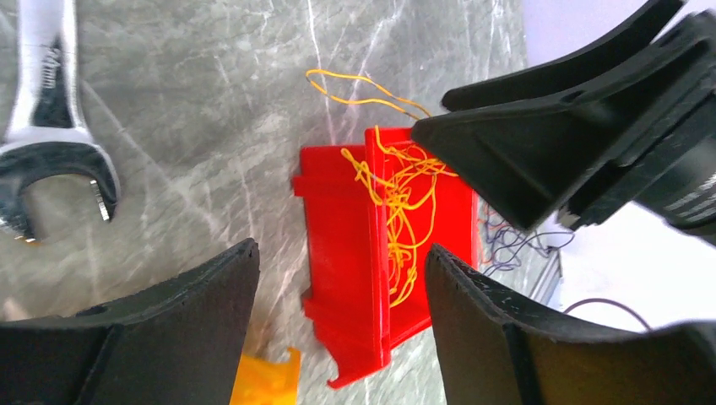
Looking at this frame, should the TCP go left to align with the wrench? Yes or no?

Yes.

how far do I still have to push forward to be even with the wrench
In inches, please.

1.3 inches.

